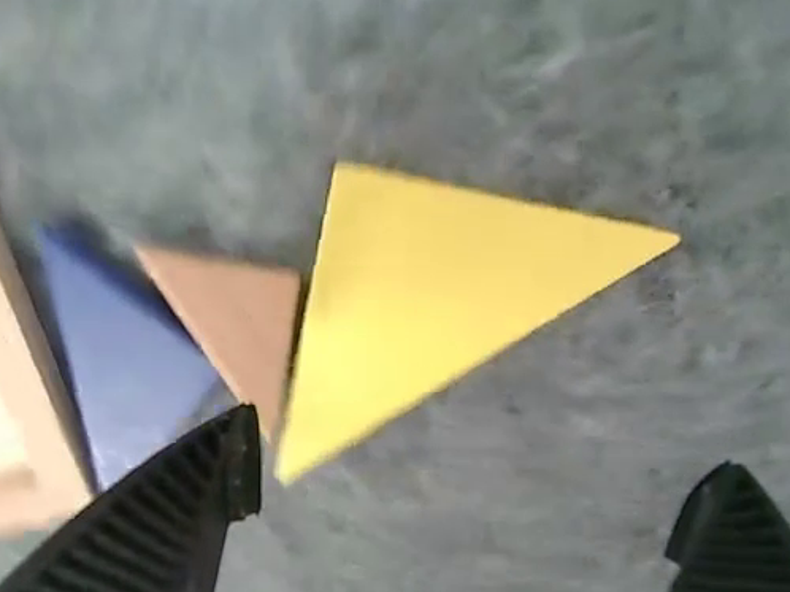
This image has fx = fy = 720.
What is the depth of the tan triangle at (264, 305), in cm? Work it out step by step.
Physical size ~ 2.6 cm
Edges: (204, 349), (302, 279)
Size in the image = sqrt((302 - 204)**2 + (349 - 279)**2) = 120 px
Depth = focal length * physical size / size in the image = 720 * 2.6 / 120 = 15.6 cm
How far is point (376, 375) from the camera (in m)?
0.155
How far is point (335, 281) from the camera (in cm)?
15.0
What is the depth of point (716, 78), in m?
0.137
